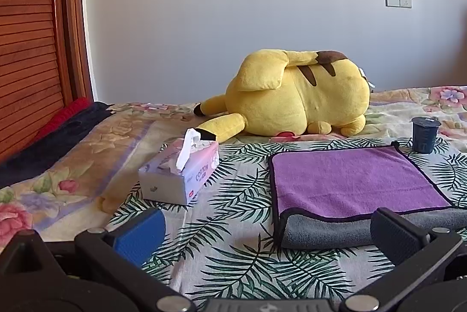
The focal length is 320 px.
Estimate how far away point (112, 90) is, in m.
1.841
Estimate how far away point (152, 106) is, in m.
1.047
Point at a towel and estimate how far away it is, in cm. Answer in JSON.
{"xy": [357, 183], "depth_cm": 52.4}
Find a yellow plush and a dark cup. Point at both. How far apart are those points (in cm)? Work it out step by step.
Yellow plush: at (297, 93), depth ≈ 80.7 cm
Dark cup: at (425, 134), depth ≈ 62.5 cm
Difference in the image plane ≈ 28.1 cm
Depth difference = 80.7 − 62.5 = 18.2 cm
Distance = √(difference in the image plane² + depth difference²) = √(28.1² + 18.2²) = 33.5 cm
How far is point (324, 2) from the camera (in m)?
1.669
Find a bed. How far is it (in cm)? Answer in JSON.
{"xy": [66, 183], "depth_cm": 53.0}
